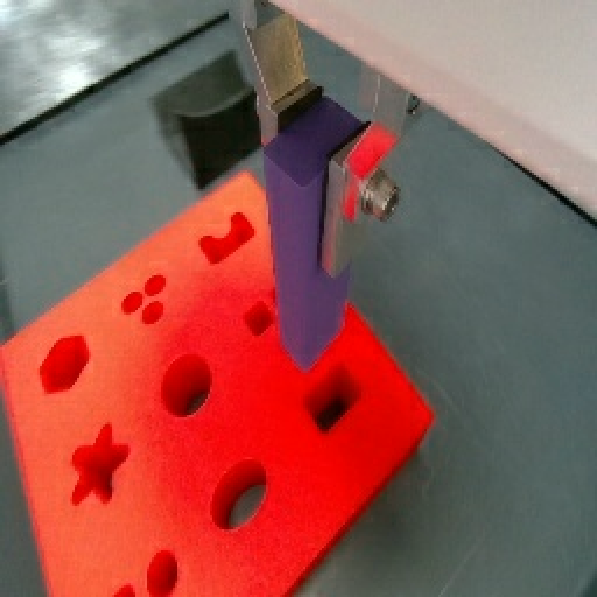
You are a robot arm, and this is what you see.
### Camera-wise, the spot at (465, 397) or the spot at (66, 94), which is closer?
the spot at (465, 397)

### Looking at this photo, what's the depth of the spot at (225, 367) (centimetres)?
~25.8 centimeters

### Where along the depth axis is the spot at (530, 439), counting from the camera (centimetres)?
~27.2 centimeters

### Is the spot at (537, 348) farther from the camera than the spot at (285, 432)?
yes

